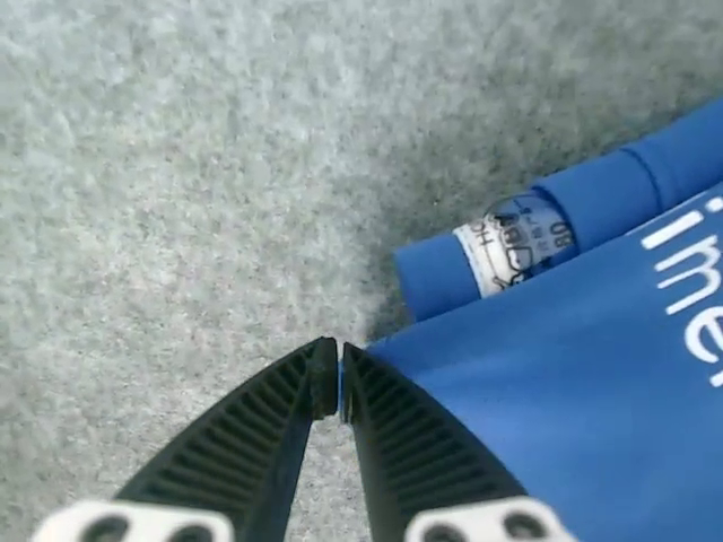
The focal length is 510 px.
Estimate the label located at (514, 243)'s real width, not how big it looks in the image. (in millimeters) 25 mm
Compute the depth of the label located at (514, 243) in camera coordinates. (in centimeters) 12.4 cm
